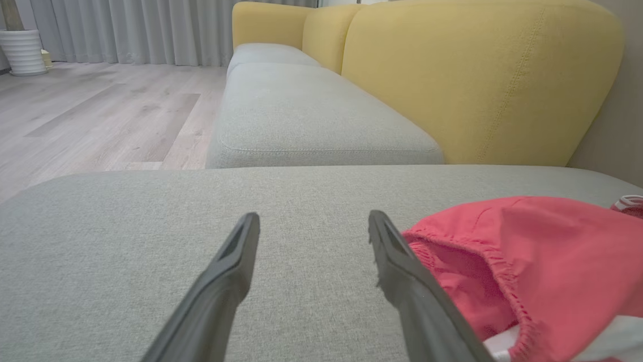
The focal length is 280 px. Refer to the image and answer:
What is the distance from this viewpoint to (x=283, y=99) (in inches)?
30.64

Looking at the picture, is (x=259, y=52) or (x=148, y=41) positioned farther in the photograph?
(x=148, y=41)

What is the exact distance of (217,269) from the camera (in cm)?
7.5

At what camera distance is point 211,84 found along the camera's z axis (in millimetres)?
2557

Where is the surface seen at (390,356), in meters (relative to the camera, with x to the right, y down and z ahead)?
(0.047, 0.118, 0.179)

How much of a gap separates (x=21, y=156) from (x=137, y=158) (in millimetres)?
490

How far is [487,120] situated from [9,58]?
3619 millimetres

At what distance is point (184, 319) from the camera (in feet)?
0.198

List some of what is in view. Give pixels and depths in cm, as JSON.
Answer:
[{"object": "garment", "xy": [544, 263], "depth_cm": 19.6}]

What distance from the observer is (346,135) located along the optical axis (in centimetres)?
63.6

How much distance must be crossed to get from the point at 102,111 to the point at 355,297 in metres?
2.066

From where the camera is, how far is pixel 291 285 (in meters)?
0.219

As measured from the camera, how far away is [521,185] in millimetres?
428

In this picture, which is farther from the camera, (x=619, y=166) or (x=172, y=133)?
(x=172, y=133)

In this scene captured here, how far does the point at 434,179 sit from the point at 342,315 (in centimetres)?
28.6

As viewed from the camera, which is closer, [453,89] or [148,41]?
[453,89]

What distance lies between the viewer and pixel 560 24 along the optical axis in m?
0.539

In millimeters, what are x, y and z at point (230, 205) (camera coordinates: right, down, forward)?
(-104, 28, 310)
